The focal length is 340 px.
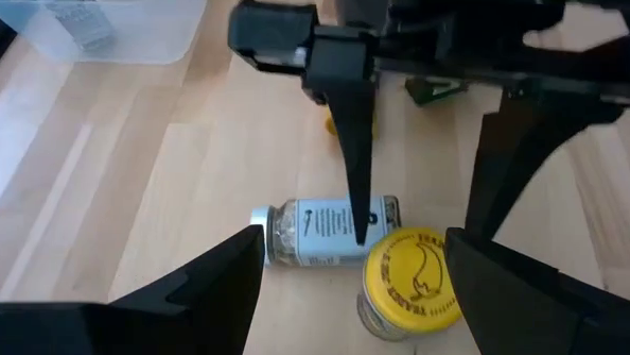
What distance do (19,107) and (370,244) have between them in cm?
41.7

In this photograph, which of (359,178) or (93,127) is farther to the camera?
(93,127)

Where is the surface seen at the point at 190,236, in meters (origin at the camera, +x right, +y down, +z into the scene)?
(-0.108, 0.051, 0.296)

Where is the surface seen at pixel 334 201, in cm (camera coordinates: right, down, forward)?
(1.4, 1.8, 25.3)

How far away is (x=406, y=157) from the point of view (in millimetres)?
315

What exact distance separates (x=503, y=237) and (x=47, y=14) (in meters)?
0.48

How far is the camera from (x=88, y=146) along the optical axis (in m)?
0.35

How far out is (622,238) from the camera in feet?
0.88

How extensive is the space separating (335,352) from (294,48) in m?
0.21

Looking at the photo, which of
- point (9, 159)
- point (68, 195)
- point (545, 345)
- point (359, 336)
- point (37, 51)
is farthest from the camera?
point (37, 51)

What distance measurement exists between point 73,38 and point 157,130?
15.1 cm

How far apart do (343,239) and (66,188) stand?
0.28 m

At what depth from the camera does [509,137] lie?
5.95 inches

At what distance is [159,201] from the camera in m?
0.31

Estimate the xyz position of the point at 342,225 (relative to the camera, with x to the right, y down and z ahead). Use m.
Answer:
(0.019, 0.034, 0.243)

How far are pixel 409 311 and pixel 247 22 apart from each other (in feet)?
0.45

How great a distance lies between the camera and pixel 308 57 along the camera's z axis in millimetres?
138

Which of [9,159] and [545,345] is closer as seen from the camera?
[545,345]

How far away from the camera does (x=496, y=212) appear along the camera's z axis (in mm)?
151

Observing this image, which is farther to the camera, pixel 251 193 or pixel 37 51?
pixel 37 51

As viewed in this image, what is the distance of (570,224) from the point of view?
0.28 m

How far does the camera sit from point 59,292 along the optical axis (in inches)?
11.09

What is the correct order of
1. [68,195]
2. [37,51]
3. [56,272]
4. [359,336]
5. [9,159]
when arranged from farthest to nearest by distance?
1. [37,51]
2. [9,159]
3. [68,195]
4. [56,272]
5. [359,336]
